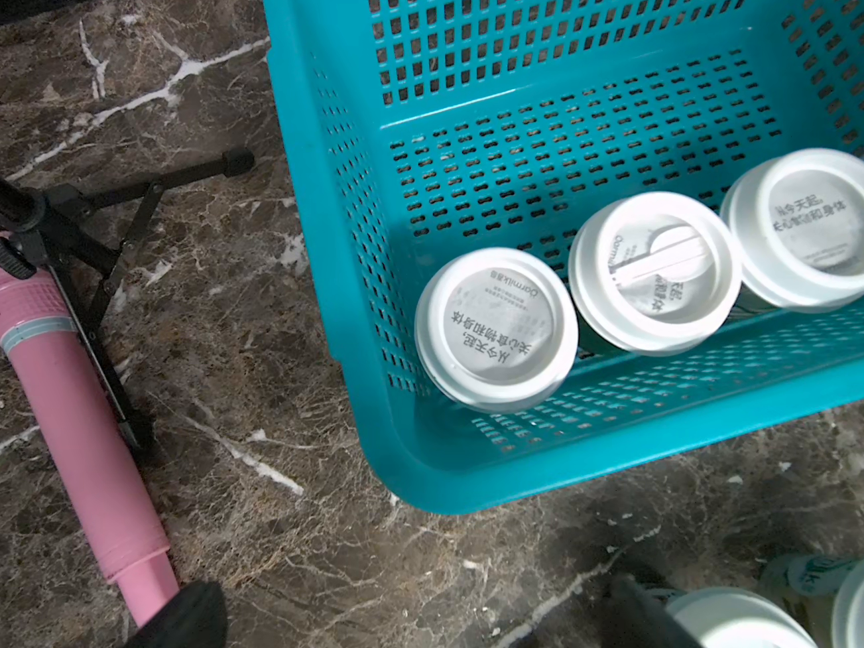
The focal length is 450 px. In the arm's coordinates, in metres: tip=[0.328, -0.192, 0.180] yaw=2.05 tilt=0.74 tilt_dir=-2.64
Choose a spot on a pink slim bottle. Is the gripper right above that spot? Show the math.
Pink slim bottle: pixel (22, 310)
Spot straight below the gripper: (419, 524)
Offset right in the picture ≈ -0.218 m
Offset up in the picture ≈ 0.109 m
Picture right, in the arm's axes = (cos(yaw), sin(yaw)) = (cos(2.05), sin(2.05)) = (-0.461, 0.887)
Picture up, in the arm's axes = (-sin(yaw), cos(yaw)) = (-0.887, -0.461)
Move = offset right · picture right + offset up · picture up = -0.218 · (-0.461, 0.887) + 0.109 · (-0.887, -0.461) = (0.004, -0.244) m
New position = tip + move = (0.328, -0.192) + (0.004, -0.244) = (0.332, -0.436) m
Distance to move = √(0.004² + (-0.244)²) = 0.244 m
Lined up (within 0.02 m)? 0.244 ≥ 0.02, so no
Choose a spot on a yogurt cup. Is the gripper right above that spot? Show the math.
Yogurt cup: pixel (495, 321)
Spot straight below the gripper: (419, 524)
Offset right in the picture ≈ 0.037 m
Offset up in the picture ≈ 0.088 m
Picture right, in the arm's axes = (cos(yaw), sin(yaw)) = (cos(2.05), sin(2.05)) = (-0.461, 0.887)
Picture up, in the arm's axes = (-sin(yaw), cos(yaw)) = (-0.887, -0.461)
Move = offset right · picture right + offset up · picture up = 0.037 · (-0.461, 0.887) + 0.088 · (-0.887, -0.461) = (-0.095, -0.008) m
New position = tip + move = (0.328, -0.192) + (-0.095, -0.008) = (0.233, -0.200) m
Distance to move = √((-0.095)² + (-0.008)²) = 0.095 m
Lined up (within 0.02 m)? 0.095 ≥ 0.02, so no
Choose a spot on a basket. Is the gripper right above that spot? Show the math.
Basket: pixel (499, 95)
Spot straight below the gripper: (419, 524)
Offset right in the picture ≈ 0.058 m
Offset up in the picture ≈ 0.262 m
Picture right, in the arm's axes = (cos(yaw), sin(yaw)) = (cos(2.05), sin(2.05)) = (-0.461, 0.887)
Picture up, in the arm's axes = (-sin(yaw), cos(yaw)) = (-0.887, -0.461)
Move = offset right · picture right + offset up · picture up = 0.058 · (-0.461, 0.887) + 0.262 · (-0.887, -0.461) = (-0.259, -0.069) m
New position = tip + move = (0.328, -0.192) + (-0.259, -0.069) = (0.069, -0.261) m
Distance to move = √((-0.259)² + (-0.069)²) = 0.268 m
Lined up (within 0.02 m)? 0.268 ≥ 0.02, so no
